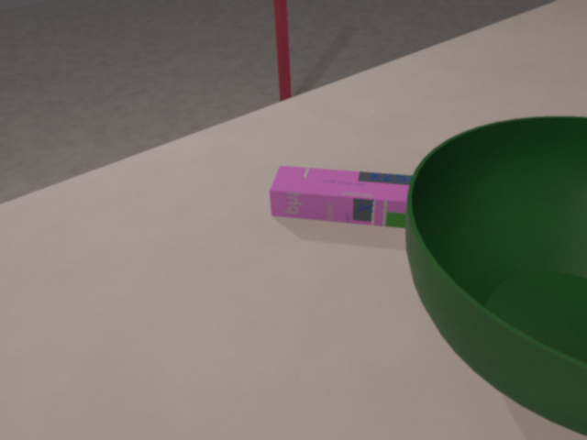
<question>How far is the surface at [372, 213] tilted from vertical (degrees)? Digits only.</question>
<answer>0</answer>
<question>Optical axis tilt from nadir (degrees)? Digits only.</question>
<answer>52</answer>
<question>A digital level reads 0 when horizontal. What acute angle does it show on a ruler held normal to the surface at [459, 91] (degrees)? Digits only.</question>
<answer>90</answer>
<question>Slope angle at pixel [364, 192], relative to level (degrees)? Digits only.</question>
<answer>0</answer>
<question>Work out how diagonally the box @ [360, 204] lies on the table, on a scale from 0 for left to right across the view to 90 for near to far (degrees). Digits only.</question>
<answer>12</answer>
